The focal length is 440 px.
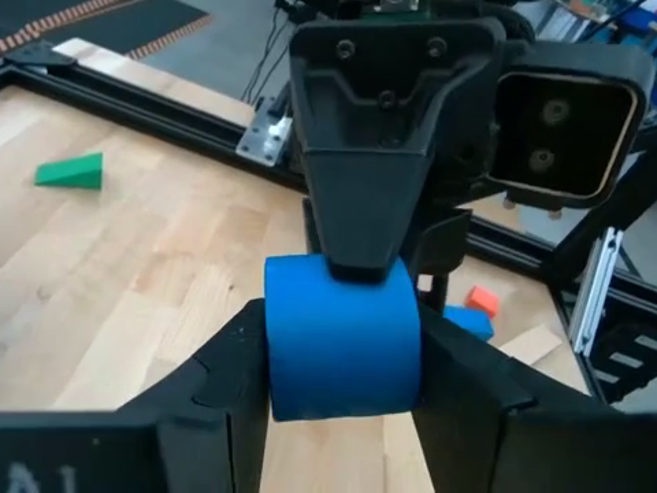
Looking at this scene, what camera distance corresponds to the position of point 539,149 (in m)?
0.165

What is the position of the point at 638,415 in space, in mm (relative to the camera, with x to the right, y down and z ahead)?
(28, 15, 42)

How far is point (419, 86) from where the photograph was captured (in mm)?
127

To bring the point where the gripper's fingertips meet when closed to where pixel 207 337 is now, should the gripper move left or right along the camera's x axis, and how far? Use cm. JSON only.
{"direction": "left", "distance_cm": 9.9}

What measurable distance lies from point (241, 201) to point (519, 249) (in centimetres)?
37.6

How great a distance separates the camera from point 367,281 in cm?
9.3

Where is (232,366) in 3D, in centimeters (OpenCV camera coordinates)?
(-1.6, 1.9, 7.0)

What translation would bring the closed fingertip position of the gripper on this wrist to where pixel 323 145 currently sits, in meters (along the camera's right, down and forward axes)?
(-0.002, -0.046, 0.004)

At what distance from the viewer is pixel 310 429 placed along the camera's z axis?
32.8 centimetres

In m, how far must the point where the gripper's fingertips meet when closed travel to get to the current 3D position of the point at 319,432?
0.249

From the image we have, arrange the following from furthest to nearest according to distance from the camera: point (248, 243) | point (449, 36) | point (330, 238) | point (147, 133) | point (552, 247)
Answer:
point (552, 247) → point (147, 133) → point (248, 243) → point (449, 36) → point (330, 238)

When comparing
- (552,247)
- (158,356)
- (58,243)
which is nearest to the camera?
(158,356)

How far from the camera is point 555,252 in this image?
1.944 ft

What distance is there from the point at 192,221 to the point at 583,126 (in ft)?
1.196

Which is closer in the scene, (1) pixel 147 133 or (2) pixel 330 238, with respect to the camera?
(2) pixel 330 238

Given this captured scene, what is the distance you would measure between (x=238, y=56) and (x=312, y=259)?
3150 millimetres

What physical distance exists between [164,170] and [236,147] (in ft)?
0.317

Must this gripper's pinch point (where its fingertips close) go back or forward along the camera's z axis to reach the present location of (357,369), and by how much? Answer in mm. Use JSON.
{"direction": "back", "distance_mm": 26}

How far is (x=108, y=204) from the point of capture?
0.416 m

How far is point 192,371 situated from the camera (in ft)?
0.223

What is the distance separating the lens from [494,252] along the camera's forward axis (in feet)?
1.919

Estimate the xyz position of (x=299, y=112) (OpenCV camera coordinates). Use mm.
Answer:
(-8, -37, 122)

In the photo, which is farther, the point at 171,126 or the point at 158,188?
the point at 171,126

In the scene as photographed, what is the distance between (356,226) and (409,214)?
0.52 inches

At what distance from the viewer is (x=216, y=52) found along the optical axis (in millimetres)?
2831

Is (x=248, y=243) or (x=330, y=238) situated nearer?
(x=330, y=238)

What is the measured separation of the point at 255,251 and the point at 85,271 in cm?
15.9
